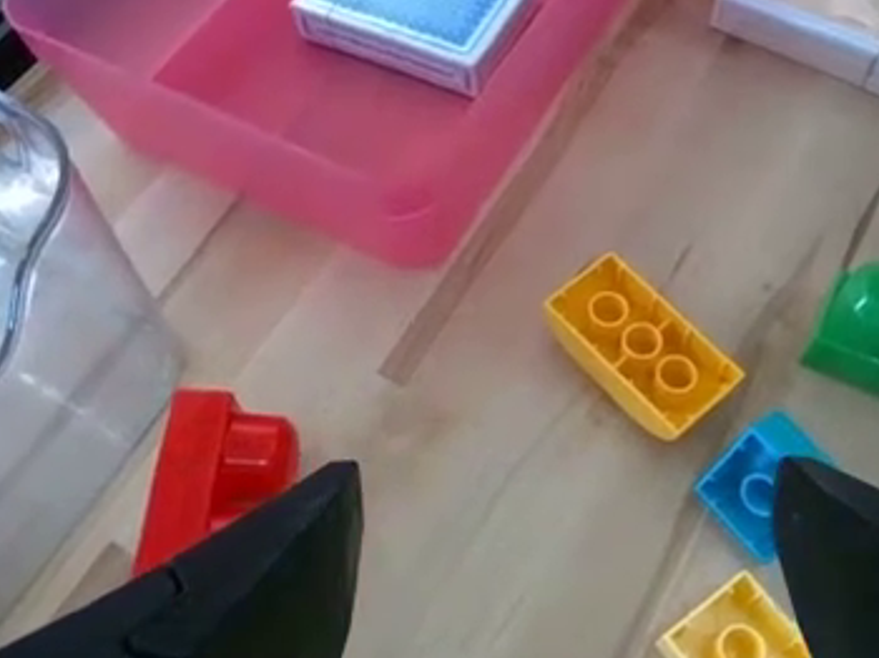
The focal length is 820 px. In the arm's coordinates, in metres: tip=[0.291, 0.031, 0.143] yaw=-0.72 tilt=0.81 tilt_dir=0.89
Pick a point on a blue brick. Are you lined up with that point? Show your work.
Blue brick: at (734, 488)
Spot straight below the gripper: (556, 640)
Offset right in the image ≈ 0.057 m
Offset up in the image ≈ 0.043 m
Image right, in the arm's axes = (cos(yaw), sin(yaw)) = (cos(-0.72), sin(-0.72)) = (0.752, -0.659)
Image up, in the arm's axes = (-sin(yaw), cos(yaw)) = (0.659, 0.752)
Move = offset right × image right + offset up × image up = 0.057 × (0.752, -0.659) + 0.043 × (0.659, 0.752) = (0.071, -0.005) m
Target = tip + move = (0.291, 0.031) + (0.071, -0.005) = (0.362, 0.026) m
Distance to move = √(0.071² + (-0.005)²) = 0.071 m
Lined up (within 0.02 m)? 0.071 ≥ 0.02, so no
